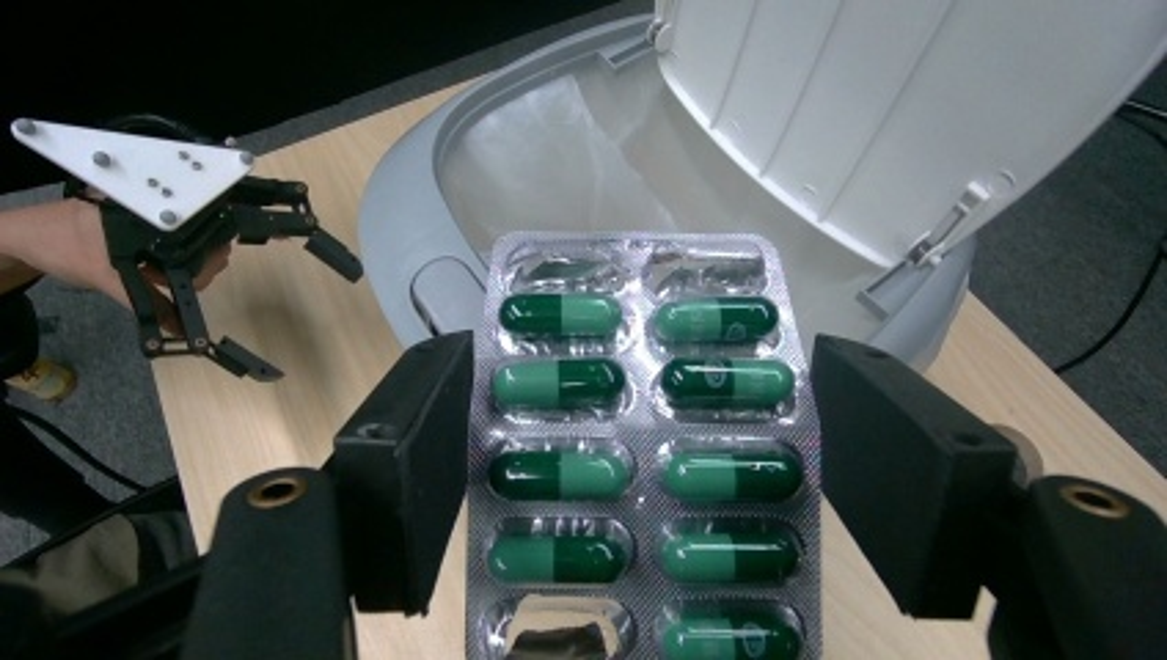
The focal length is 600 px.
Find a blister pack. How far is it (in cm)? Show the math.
Location: (642, 488)
Edge pixels: (472, 445), (816, 445)
Size in the image = 816 − 472 = 344 px
Real size ≈ 4.9 cm
Distance = focal length × real size ÷ size in the image = 600 × 4.9 ÷ 344 = 8.5 cm
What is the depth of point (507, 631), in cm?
8.1
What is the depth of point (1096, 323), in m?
1.213
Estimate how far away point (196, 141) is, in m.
0.317
